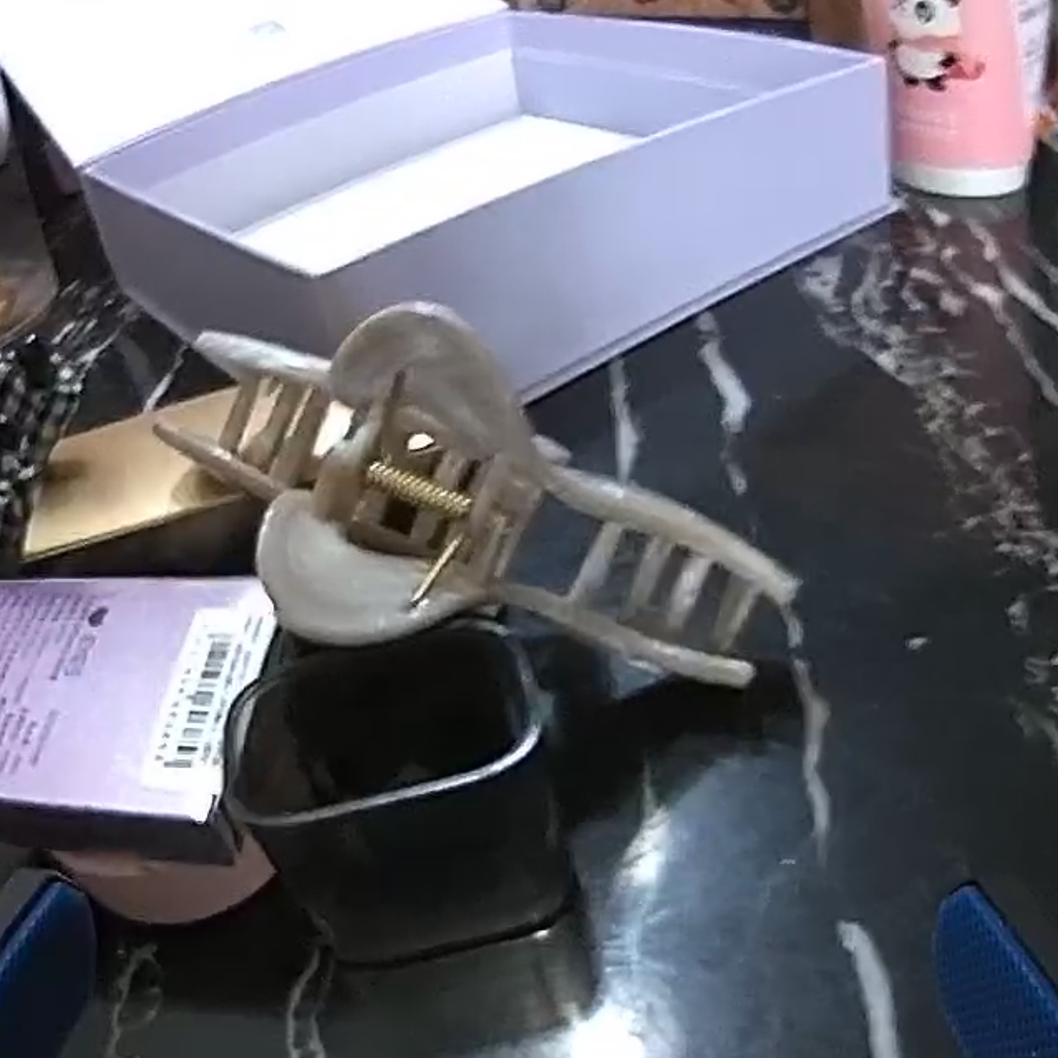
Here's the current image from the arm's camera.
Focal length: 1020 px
The direct distance between the purple box near column 24, row 713 and the lavender gift box near column 309, row 130 works out to 0.340 m.
Measured across, the black square cup near column 329, row 765 comes to 0.041 m.
